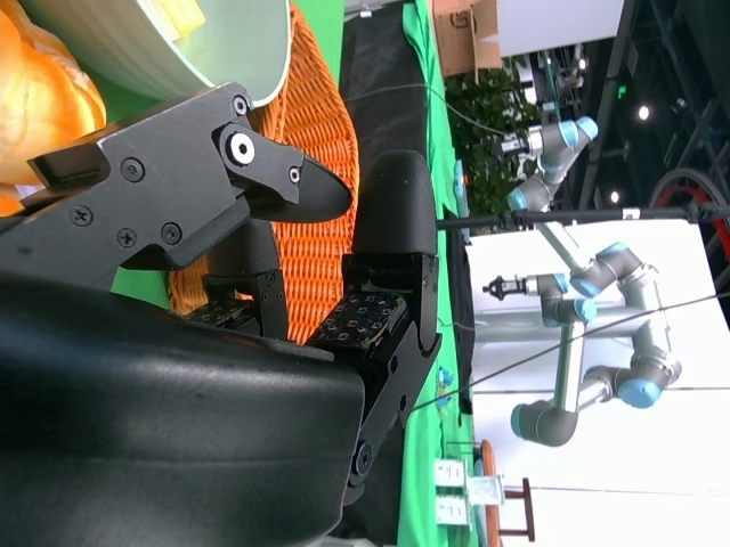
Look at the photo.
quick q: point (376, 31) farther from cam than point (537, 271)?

no

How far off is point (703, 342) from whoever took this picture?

From where the picture was taken, point (703, 342) is about 1.81m away.

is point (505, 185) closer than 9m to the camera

yes

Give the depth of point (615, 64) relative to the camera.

Point (615, 64) appears at a camera distance of 5.40m.

